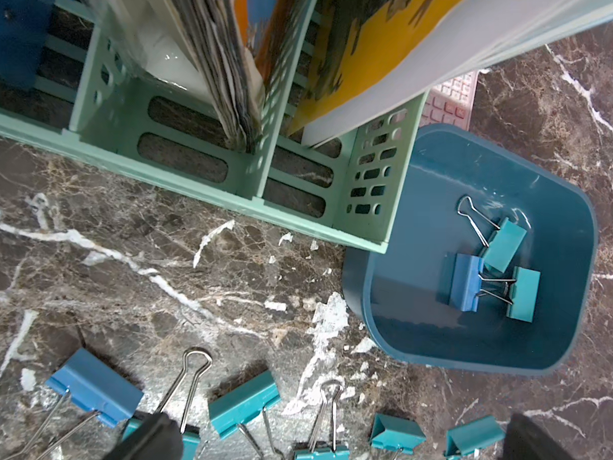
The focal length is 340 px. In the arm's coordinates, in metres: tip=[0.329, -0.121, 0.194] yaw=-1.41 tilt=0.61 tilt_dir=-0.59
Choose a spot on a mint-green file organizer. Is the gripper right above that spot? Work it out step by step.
Mint-green file organizer: pixel (179, 145)
Spot straight below the gripper: (234, 301)
Error right in the picture: about -0.036 m
Error up in the picture: about 0.106 m
Picture right, in the arm's axes = (cos(yaw), sin(yaw)) = (cos(-1.41), sin(-1.41)) = (0.160, -0.987)
Picture up, in the arm's axes = (-sin(yaw), cos(yaw)) = (0.987, 0.160)
Move = error right * picture right + error up * picture up = -0.036 * (0.160, -0.987) + 0.106 * (0.987, 0.160) = (0.099, 0.052) m
New position = tip + move = (0.329, -0.121) + (0.099, 0.052) = (0.428, -0.069) m
Distance to move = sqrt(0.099^2 + 0.052^2) = 0.112 m
Lined up (within 0.02 m)? 0.112 >= 0.02, so no
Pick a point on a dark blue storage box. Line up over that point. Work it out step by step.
Dark blue storage box: pixel (420, 183)
Spot straight below the gripper: (234, 301)
Error right in the picture: about 0.168 m
Error up in the picture: about 0.091 m
Picture right, in the arm's axes = (cos(yaw), sin(yaw)) = (cos(-1.41), sin(-1.41)) = (0.160, -0.987)
Picture up, in the arm's axes = (-sin(yaw), cos(yaw)) = (0.987, 0.160)
Move = error right * picture right + error up * picture up = 0.168 * (0.160, -0.987) + 0.091 * (0.987, 0.160) = (0.117, -0.151) m
New position = tip + move = (0.329, -0.121) + (0.117, -0.151) = (0.446, -0.272) m
Distance to move = sqrt(0.117^2 + (-0.151)^2) = 0.191 m
Already lined up (within 0.02 m)? 0.191 >= 0.02, so no
